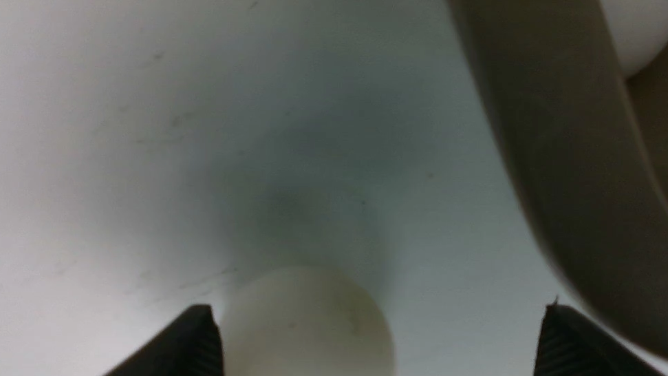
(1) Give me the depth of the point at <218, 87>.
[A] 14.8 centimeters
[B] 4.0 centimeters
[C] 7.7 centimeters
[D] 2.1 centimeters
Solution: A
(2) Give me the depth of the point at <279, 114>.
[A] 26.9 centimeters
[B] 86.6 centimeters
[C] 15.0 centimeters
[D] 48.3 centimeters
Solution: C
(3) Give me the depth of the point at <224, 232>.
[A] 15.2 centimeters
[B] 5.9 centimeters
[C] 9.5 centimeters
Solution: A
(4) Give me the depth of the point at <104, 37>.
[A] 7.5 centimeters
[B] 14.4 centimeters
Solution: B
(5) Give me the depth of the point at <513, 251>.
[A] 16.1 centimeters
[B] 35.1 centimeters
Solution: A
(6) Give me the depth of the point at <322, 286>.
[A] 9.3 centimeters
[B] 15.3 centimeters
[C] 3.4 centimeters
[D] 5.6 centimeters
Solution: B
